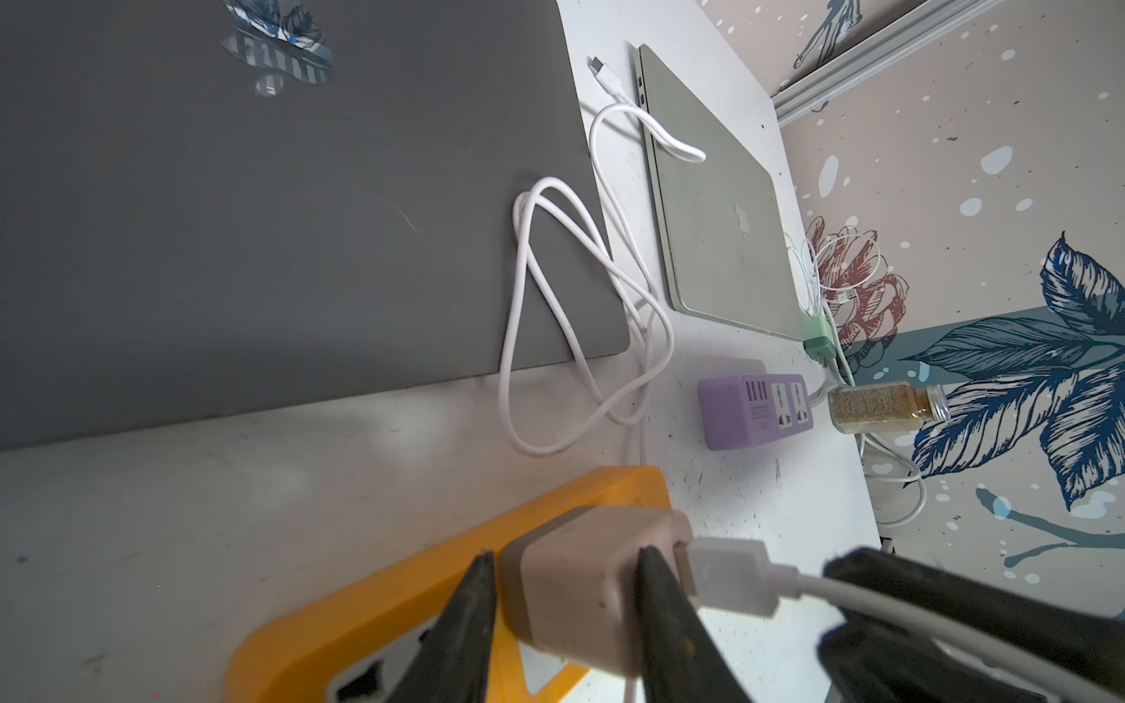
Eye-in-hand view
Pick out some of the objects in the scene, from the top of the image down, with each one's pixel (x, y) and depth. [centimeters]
- silver laptop: [208, 208]; 10.2 cm
- silver laptop: [726, 259]; 34.7 cm
- white cable: [811, 307]; 57.9 cm
- green plug: [819, 343]; 50.3 cm
- glass spice jar: [900, 406]; 48.6 cm
- white cable: [628, 406]; 22.6 cm
- purple power strip: [746, 410]; 26.8 cm

